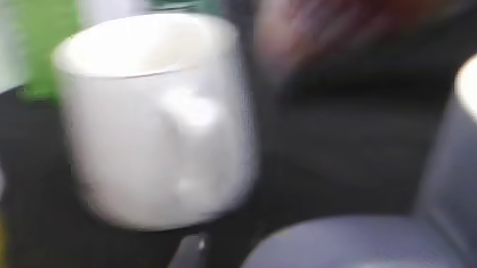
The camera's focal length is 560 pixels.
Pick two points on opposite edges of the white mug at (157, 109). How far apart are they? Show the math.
True size ≈ 11.7 cm
Edges: (138, 16), (181, 227)
Apparent size = √((181 − 138)² + (227 − 16)²) = 215 px
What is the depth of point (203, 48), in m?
0.284
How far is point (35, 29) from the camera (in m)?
0.401
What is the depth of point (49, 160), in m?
0.358
